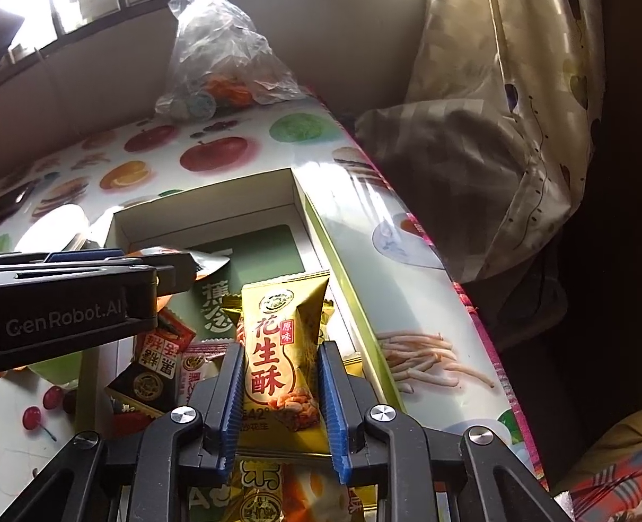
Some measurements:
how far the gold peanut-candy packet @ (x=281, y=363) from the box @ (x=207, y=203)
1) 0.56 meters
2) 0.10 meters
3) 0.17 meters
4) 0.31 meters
3)
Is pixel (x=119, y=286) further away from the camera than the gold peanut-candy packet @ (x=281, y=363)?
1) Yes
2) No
2)
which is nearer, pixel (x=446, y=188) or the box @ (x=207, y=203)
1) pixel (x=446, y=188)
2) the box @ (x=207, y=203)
2)
